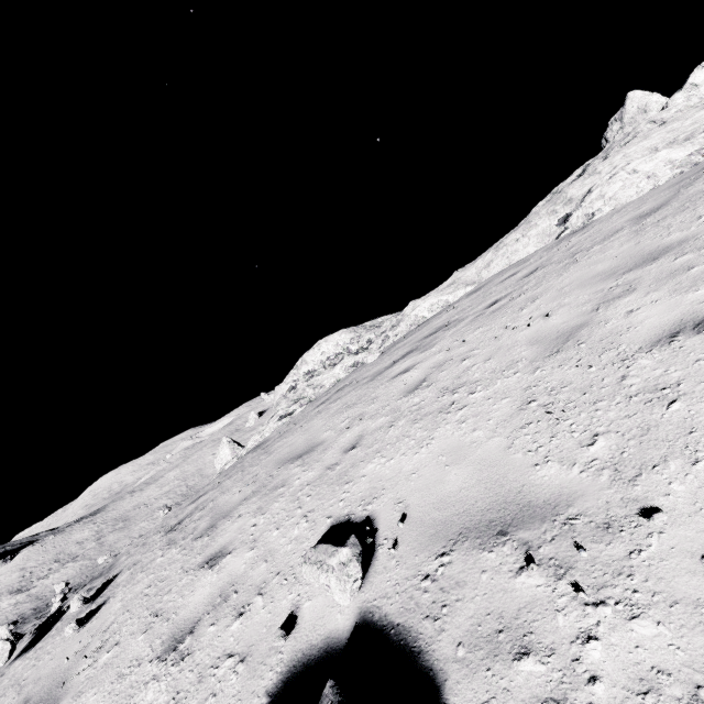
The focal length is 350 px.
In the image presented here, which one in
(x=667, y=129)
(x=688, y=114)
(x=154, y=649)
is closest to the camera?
(x=154, y=649)

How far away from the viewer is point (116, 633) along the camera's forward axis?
15.0 ft

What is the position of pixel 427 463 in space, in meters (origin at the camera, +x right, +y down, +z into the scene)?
(0.79, 1.17, 3.70)

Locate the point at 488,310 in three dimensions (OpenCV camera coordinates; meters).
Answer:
(2.69, -0.81, 6.91)

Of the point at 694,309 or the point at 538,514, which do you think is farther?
the point at 694,309

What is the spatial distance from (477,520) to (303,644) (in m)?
1.62

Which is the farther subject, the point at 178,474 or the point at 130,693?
the point at 178,474

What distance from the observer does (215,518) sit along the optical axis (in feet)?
19.5

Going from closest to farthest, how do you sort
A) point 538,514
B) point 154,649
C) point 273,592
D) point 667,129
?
point 538,514, point 273,592, point 154,649, point 667,129

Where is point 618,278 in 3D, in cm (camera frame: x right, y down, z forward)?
(349, -96, 460)

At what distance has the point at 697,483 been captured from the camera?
199cm

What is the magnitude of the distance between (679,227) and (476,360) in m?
3.23

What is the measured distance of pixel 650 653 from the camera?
1535mm

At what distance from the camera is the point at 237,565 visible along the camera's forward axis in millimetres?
4195

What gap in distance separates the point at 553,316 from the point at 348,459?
345cm

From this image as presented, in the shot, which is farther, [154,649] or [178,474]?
[178,474]

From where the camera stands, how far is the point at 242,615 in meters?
3.37

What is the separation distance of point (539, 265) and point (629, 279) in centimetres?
359

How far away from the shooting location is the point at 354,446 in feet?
16.9

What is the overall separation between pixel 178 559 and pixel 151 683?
218 centimetres

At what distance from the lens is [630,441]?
2.47 m

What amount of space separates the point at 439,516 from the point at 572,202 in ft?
34.6

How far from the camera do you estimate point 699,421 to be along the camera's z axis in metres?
2.29
